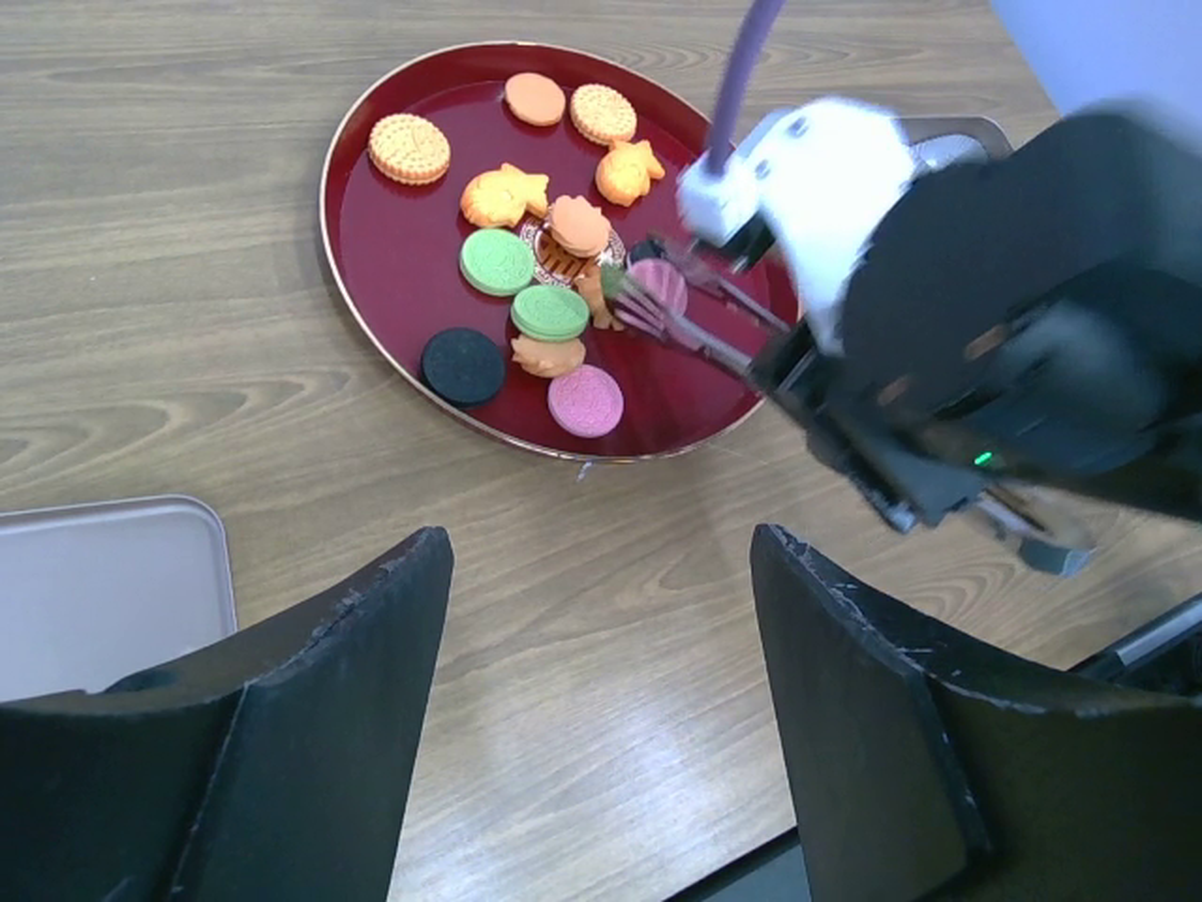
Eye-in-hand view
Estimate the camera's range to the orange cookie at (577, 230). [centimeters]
Approx. 44.6 centimeters.

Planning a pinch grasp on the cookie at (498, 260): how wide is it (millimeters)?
Approx. 43 millimeters.

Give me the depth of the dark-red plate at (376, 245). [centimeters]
Approx. 41.6 centimeters.

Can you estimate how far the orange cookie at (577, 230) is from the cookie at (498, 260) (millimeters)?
Approx. 54 millimeters.

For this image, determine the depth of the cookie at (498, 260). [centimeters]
Approx. 42.9 centimeters.

